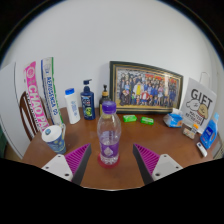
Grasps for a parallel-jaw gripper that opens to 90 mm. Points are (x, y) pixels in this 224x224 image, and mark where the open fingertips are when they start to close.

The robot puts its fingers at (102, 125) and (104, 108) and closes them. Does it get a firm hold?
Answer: Yes

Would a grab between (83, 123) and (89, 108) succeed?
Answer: No

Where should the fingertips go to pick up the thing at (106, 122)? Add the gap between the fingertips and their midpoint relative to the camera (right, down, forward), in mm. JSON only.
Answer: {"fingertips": [[95, 112], [123, 118]], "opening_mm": 68, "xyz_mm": [-8, 8, 194]}

